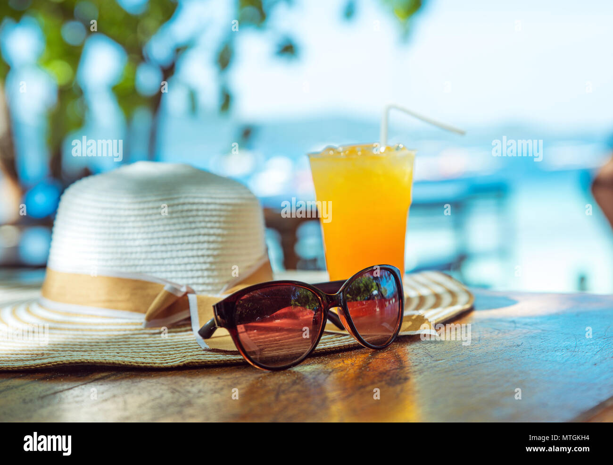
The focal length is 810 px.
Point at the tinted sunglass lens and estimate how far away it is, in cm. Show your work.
Position in the image: (278, 324)
Endpoints: (239, 340), (320, 306)
Apparent size = sqrt((320 - 239)^2 + (340 - 306)^2) = 88 px
Actual size: about 6.0 cm
Depth = focal length * actual size / apparent size = 810 * 6.0 / 88 = 55.2 cm
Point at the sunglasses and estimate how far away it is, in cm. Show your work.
Position in the image: (306, 315)
Endpoints: (198, 333), (402, 300)
Apparent size = sqrt((402 - 198)^2 + (333 - 300)^2) = 207 px
Actual size: about 14.3 cm
Depth = focal length * actual size / apparent size = 810 * 14.3 / 207 = 56.0 cm
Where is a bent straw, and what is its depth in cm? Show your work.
Position in the image: (415, 115)
Endpoints: (381, 121), (465, 131)
Apparent size = sqrt((465 - 381)^2 + (131 - 121)^2) = 85 px
Actual size: about 7.4 cm
Depth = focal length * actual size / apparent size = 810 * 7.4 / 85 = 70.5 cm
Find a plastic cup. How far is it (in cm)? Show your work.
Position in the image: (363, 205)
Endpoints: (359, 270), (365, 145)
Apparent size = sqrt((365 - 359)^2 + (270 - 145)^2) = 125 px
Actual size: about 10.7 cm
Depth = focal length * actual size / apparent size = 810 * 10.7 / 125 = 69.3 cm
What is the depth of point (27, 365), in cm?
55.0
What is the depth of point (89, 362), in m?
0.547
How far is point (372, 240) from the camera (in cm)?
69.4
